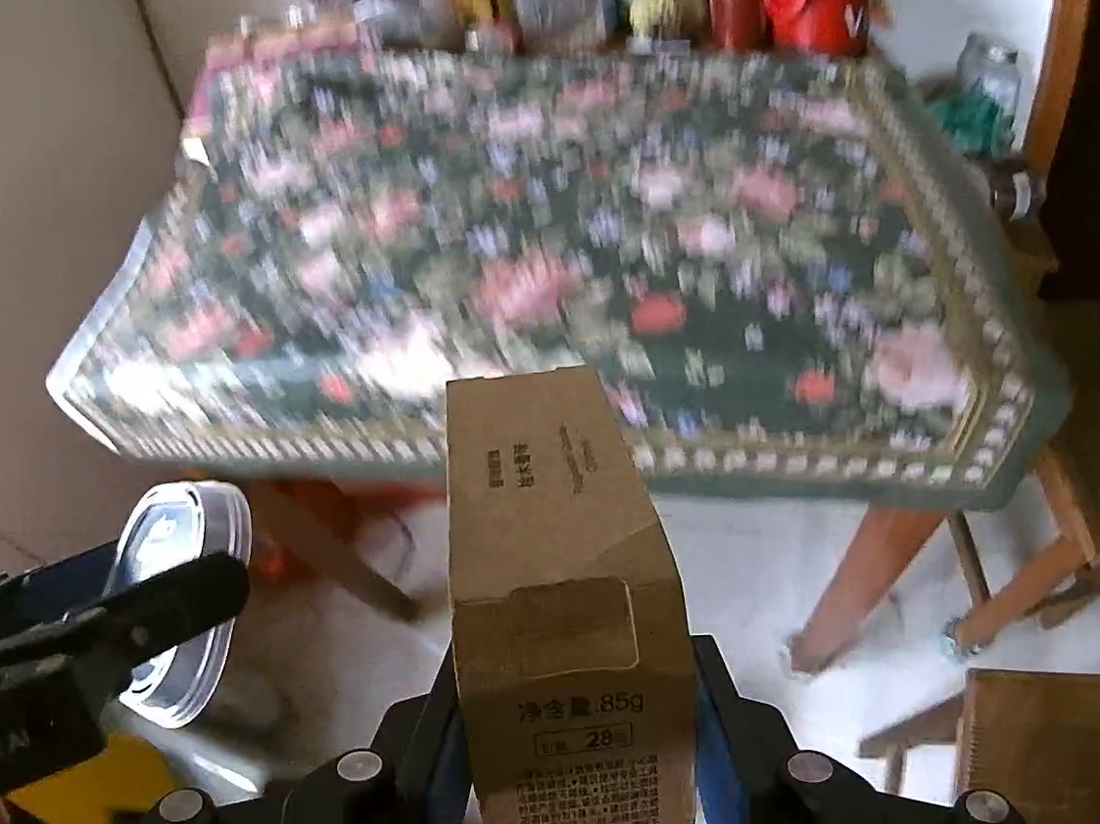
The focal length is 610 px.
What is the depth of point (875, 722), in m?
0.82
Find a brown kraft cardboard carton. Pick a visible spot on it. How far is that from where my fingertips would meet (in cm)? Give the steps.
Where the fingertips would meet: at (579, 670), depth: about 12.9 cm
Brown kraft cardboard carton: at (564, 641), depth: about 9.4 cm
Forward = object depth - fingertip depth = 9.4 - 12.9 = -3.5 cm
Right of the fingertips: about -0.3 cm
Down from the fingertips: about -1.5 cm
Straight-line distance = sqrt(forward^2 + right^2 + down^2) = sqrt((-3.5)^2 + (-0.3)^2 + (-1.5)^2) = 3.8 cm
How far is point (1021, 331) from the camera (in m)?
0.24
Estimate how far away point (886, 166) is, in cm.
33.1
